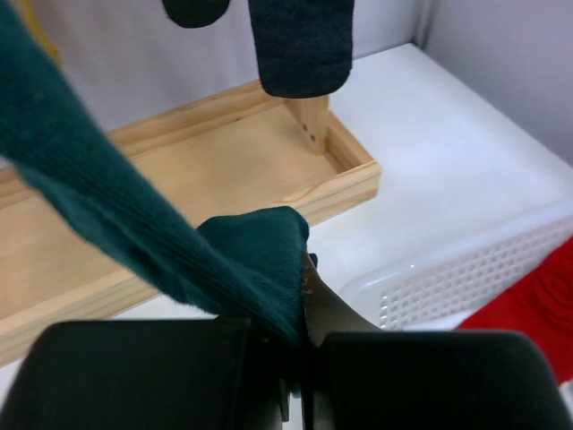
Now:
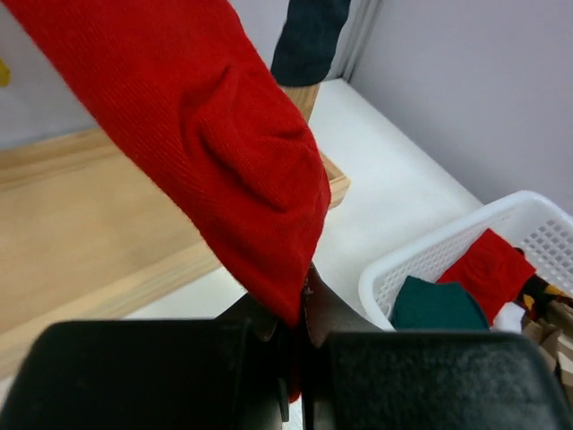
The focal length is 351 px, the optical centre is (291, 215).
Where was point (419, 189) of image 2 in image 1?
[495, 175]
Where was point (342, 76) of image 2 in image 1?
[413, 41]
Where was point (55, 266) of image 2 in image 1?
[71, 260]
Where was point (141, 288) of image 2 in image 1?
[122, 288]
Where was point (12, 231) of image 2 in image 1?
[46, 227]
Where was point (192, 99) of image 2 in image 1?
moved
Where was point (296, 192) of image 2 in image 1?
moved
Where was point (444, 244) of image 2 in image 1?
[488, 253]
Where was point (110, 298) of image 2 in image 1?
[87, 296]
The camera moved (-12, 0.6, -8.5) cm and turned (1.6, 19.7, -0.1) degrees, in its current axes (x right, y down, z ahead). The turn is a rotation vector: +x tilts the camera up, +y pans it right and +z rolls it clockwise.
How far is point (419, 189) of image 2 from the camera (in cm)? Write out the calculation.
Same point in image 1: (495, 175)
Lens distortion: small
With the camera's turn undone = (495, 175) rotated by (-1.6, -19.7, 0.1) degrees = (356, 189)
Parallax in x = 356 - 419 = -63 px
Pixels from centre = 356 - 291 = 65 px
Depth = (focal length × move right - pixels from centre × move ahead) / parallax = (351 × (-12) - 65 × (-8.5)) / (-63) = (-4212 - (-552.5)) / (-63) = -3659.5 / (-63) = 58.1 cm
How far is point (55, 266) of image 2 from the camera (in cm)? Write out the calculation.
Same point in image 1: (71, 260)
Lens distortion: small
With the camera's turn undone = (71, 260) rotated by (-1.6, -19.7, 0.1) degrees = (-157, 288)
Parallax in x = -157 - 55 = -212 px
Pixels from centre = -157 - 291 = -448 px
Depth = (focal length × move right - pixels from centre × move ahead) / parallax = (351 × (-12) - (-448) × (-8.5)) / (-212) = (-4212 - 3808) / (-212) = -8020 / (-212) = 37.8 cm
